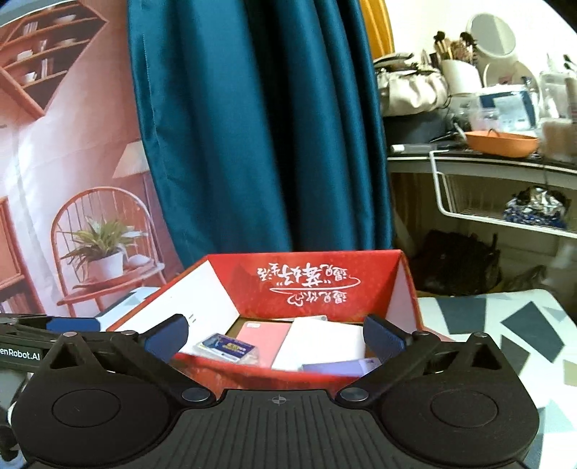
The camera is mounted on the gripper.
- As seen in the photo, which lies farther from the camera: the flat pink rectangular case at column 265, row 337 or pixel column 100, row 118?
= pixel column 100, row 118
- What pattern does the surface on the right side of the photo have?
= White with grey and dark geometric shapes
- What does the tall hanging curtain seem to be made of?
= Fabric
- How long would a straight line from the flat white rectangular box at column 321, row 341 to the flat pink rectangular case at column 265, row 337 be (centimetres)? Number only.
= 8.2
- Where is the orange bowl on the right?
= The orange bowl is on top of the dark shelf.
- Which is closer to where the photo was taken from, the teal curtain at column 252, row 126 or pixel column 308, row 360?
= pixel column 308, row 360
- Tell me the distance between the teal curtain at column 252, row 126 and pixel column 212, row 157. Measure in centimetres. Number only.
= 8.4
